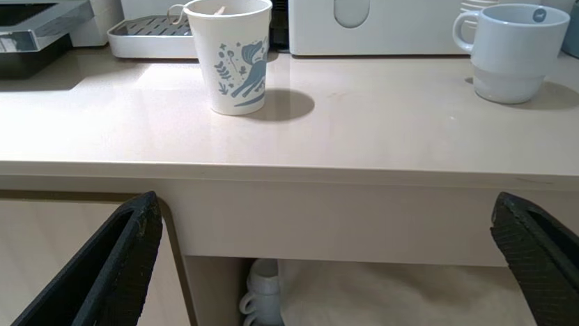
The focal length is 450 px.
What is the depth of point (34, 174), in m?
0.372
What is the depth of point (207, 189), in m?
0.373
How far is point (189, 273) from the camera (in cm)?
45.1
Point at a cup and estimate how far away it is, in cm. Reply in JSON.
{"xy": [514, 46], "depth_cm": 39.7}
